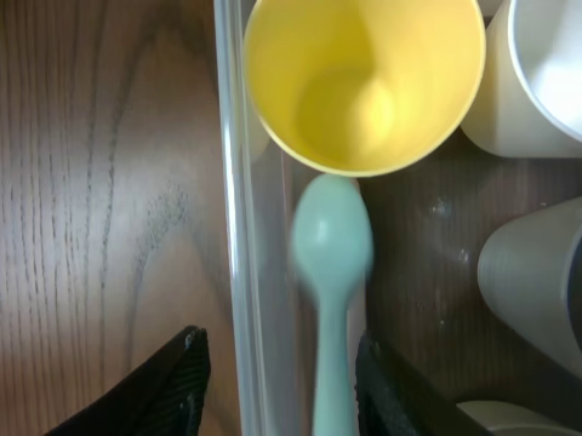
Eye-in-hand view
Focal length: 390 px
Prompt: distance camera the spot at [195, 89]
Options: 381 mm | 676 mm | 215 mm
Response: 215 mm

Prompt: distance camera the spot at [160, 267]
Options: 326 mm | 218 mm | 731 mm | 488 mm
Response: 218 mm

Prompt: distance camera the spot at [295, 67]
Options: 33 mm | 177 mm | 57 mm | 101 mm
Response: 177 mm

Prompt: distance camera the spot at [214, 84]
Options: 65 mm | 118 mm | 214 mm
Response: 214 mm

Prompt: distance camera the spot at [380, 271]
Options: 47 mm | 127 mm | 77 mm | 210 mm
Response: 210 mm

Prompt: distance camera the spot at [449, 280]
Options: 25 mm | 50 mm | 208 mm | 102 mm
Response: 208 mm

